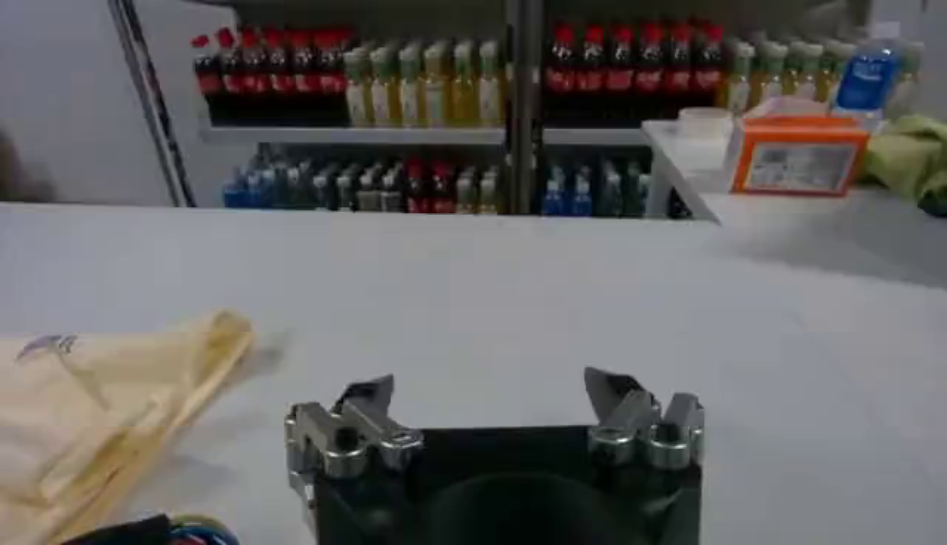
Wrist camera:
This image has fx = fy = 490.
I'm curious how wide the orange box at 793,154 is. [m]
0.106 m
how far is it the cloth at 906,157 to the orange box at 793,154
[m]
0.165 m
